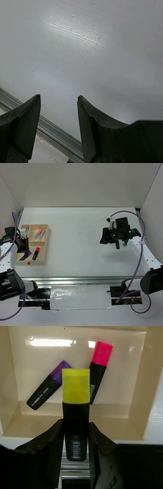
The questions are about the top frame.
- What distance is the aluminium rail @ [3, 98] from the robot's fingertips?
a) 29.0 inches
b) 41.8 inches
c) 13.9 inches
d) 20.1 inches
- c)
